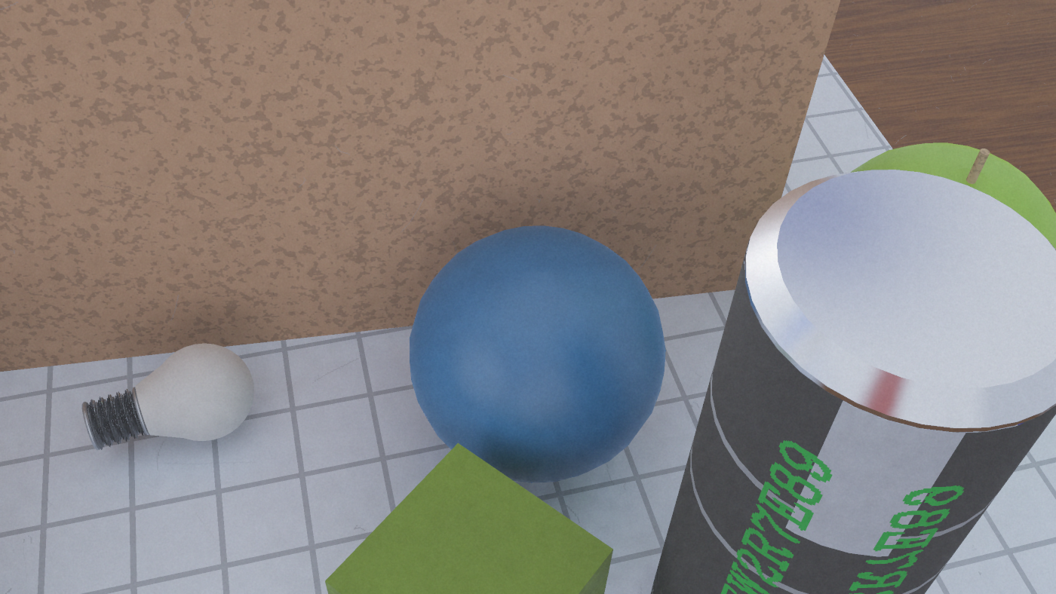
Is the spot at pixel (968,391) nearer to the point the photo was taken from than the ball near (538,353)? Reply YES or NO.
YES
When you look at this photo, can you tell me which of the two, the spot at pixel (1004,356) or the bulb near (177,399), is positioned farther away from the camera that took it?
the bulb near (177,399)
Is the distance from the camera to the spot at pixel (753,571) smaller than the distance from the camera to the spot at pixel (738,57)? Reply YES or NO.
YES
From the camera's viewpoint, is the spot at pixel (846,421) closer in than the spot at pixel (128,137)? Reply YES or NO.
YES
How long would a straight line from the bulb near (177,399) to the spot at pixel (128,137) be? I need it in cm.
6.9 centimeters
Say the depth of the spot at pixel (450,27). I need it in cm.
24.3 centimeters
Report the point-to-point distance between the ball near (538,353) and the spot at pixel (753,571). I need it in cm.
7.3 centimeters
